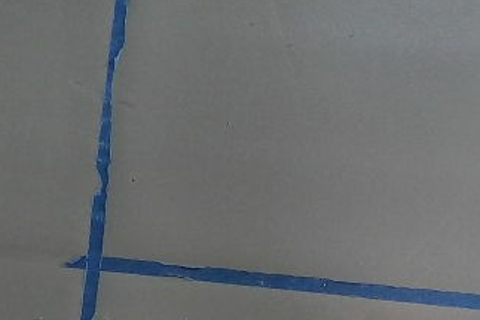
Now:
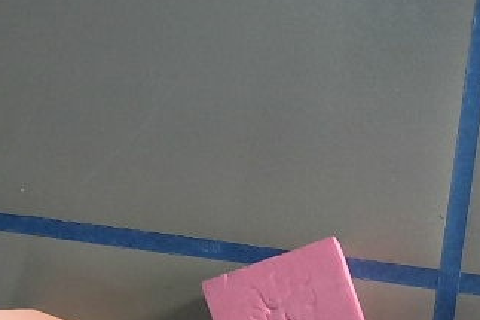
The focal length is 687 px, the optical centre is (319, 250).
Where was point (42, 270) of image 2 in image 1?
out of view
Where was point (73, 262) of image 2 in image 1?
[406, 319]
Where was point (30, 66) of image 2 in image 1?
[360, 161]
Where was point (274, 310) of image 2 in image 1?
out of view
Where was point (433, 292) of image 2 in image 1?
out of view
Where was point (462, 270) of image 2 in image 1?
out of view
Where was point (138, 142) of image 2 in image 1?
[454, 221]
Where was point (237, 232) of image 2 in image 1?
out of view
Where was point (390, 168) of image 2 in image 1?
out of view
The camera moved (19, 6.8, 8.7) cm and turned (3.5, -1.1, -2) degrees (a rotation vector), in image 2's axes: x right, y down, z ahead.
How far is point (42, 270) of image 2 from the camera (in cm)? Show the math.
Match in image 1: out of view, so can't triangulate
Depth by eye ≈ 35.6 cm
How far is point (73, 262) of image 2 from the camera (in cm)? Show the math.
Match in image 1: (406, 319)
Lens distortion: small
Corrected for the turn = (406, 319) rotated by (-3.5, 1.1, 2) degrees = (417, 365)
Disparity in x = 417 - 73 = 344 px
Pixels from centre = 417 - 319 = 98 px
Depth = (focal length · move right - pixels from centre · move ahead) / disparity = (687 · 19 - 98 · 8.7) / 344 = (13053 - 852.6) / 344 = 12200.4 / 344 = 35.5 cm
